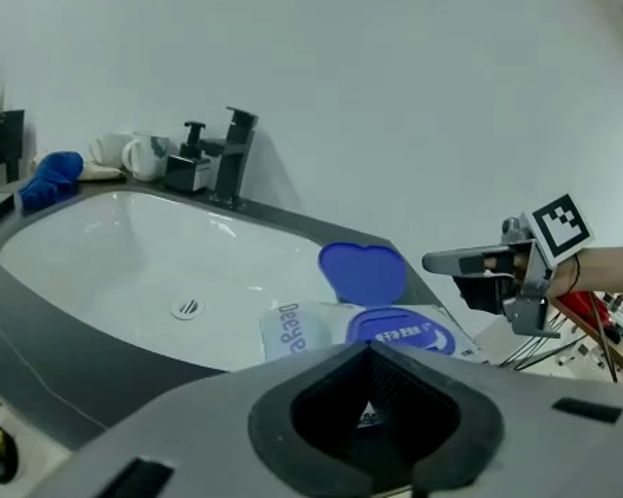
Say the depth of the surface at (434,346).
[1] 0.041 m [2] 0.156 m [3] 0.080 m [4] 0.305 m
2

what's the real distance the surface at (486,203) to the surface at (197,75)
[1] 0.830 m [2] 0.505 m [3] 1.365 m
1

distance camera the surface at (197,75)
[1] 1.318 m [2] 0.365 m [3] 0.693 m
2

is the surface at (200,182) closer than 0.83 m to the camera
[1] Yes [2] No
1

